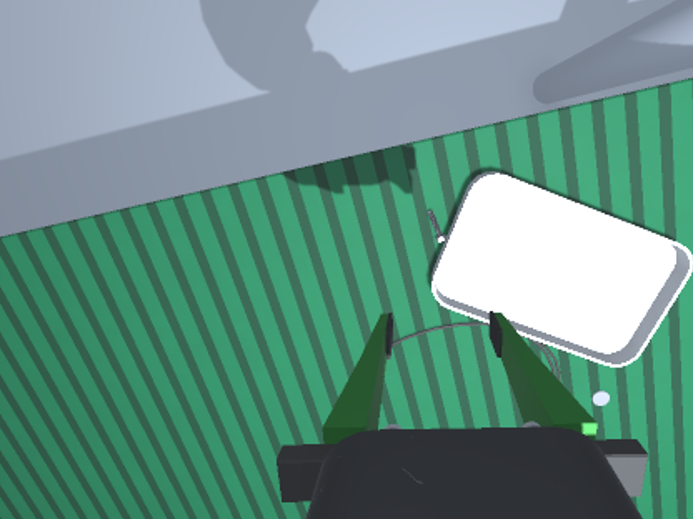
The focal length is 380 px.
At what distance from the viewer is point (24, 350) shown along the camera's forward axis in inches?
20.83

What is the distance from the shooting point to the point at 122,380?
51.6 cm

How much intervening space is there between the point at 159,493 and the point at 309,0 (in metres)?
1.160

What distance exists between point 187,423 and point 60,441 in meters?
0.170

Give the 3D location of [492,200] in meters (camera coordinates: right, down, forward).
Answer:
(0.146, -0.058, 0.351)

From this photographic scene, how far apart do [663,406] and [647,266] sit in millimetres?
178

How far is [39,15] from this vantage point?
1.272 m

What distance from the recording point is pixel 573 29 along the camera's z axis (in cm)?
94.0

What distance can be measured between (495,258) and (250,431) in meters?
0.363

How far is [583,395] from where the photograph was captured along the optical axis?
1.304 feet

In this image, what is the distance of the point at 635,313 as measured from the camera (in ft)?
1.158

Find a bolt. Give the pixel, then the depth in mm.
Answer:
(437, 228), 368 mm

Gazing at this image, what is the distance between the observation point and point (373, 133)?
1156 mm

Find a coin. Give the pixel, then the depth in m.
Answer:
(600, 398), 0.392 m

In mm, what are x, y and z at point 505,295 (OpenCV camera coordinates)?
(171, 38, 378)

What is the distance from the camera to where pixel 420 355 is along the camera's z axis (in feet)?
1.393

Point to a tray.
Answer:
[558, 270]
